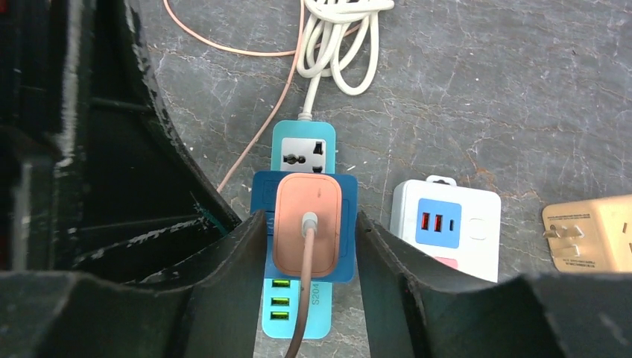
Query: So how far away from us is the teal power strip near 279,311 in this picture? Tell me briefly.
Result: About 225 mm.
Query: What distance along the pointing axis separates the jaws from the white power strip near 446,214? Tell me briefly.
Result: Estimated 52 mm.
Query: Compute the lateral displacement of the teal power strip near 279,311 from the center of the fingertips. Tell me briefly.
Result: Looks like 23 mm left.
Query: Tell me whether the white power strip near 446,214 is left or right of the end effector. Tell me briefly.
Result: Going by the photo, right.
